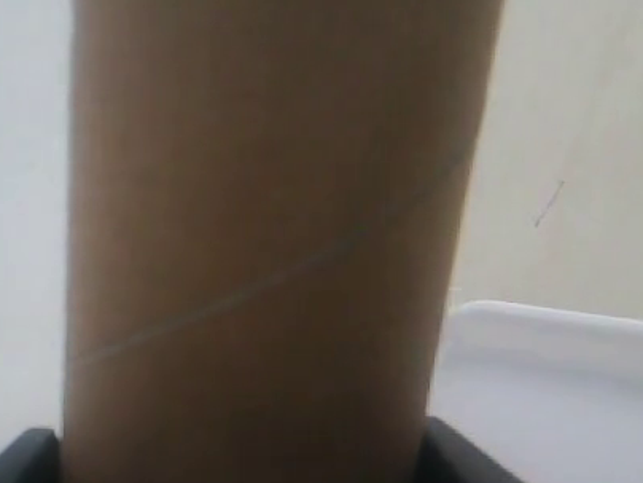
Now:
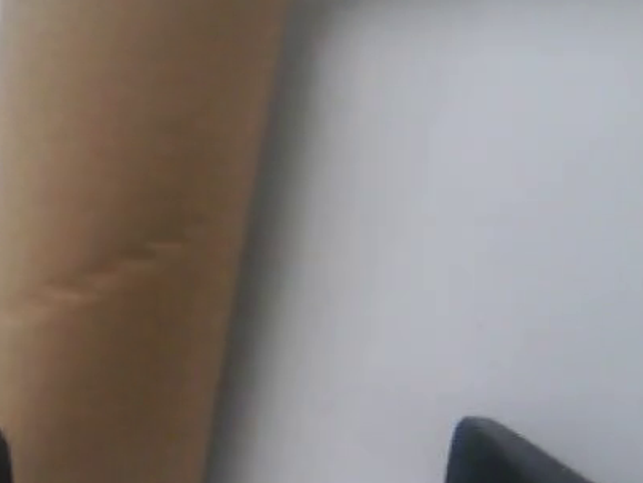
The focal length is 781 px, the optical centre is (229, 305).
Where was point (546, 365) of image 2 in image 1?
out of view
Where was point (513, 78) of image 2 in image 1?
out of view
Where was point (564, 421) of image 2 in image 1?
out of view
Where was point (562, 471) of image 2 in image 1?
on the gripper
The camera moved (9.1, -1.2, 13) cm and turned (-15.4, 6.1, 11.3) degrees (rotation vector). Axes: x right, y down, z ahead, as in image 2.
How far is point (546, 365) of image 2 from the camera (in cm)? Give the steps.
In image 1: out of view, so can't triangulate
Estimated depth: about 12.7 cm
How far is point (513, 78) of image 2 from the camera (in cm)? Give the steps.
In image 1: out of view, so can't triangulate
Estimated depth: about 13.1 cm
